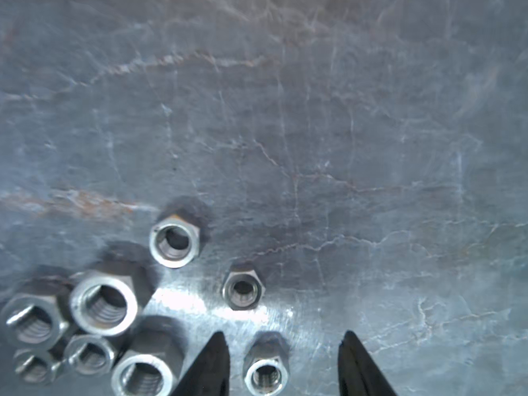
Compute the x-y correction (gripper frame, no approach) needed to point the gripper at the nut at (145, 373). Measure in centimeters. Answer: 5.9 to the left / 2.6 down
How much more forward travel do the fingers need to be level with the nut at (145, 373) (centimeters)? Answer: 0.8
